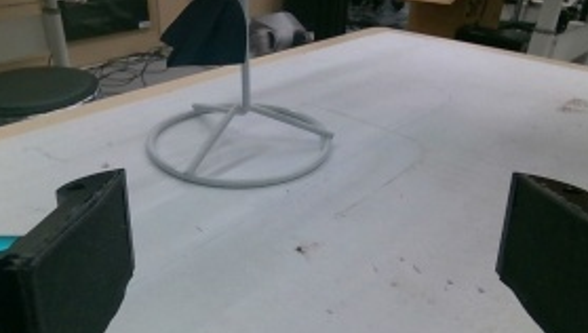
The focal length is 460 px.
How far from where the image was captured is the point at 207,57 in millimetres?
270

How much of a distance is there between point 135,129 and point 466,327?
27.5cm

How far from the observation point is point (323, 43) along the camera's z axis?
624 millimetres

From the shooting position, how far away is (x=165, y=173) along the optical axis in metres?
0.302

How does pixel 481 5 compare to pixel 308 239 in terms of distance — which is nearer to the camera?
pixel 308 239

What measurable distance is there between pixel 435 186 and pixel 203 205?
15.0 cm

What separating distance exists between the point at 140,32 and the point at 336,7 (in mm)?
1239

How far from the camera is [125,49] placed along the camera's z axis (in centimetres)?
264.4

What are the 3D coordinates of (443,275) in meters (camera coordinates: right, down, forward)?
(0.074, 0.054, 0.230)

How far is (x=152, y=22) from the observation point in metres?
2.724

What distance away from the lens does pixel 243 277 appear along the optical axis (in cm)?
22.0

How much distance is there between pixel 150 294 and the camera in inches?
8.13

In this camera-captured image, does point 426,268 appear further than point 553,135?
No

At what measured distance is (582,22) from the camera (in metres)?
2.287

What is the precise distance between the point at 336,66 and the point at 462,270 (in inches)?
13.62

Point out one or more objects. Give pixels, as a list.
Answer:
- white wire rack (241, 142)

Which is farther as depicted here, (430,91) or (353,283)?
(430,91)

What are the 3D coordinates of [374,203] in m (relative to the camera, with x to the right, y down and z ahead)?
(0.048, 0.023, 0.282)
